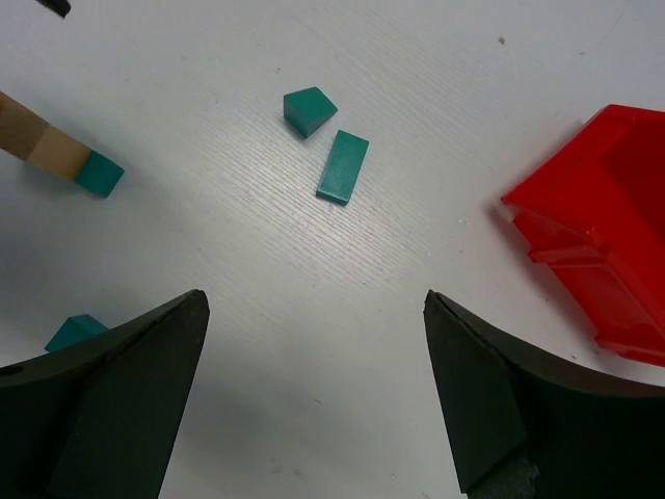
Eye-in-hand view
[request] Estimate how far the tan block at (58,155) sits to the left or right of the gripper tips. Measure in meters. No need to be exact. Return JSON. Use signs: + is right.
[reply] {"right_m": -0.16}
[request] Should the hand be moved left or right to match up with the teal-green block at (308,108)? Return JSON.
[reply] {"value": "left"}
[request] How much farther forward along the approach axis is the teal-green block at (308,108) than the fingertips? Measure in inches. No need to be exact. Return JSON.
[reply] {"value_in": 7}
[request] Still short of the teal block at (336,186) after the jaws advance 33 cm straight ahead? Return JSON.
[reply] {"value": false}
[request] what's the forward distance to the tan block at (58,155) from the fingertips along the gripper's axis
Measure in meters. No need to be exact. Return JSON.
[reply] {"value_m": 0.11}
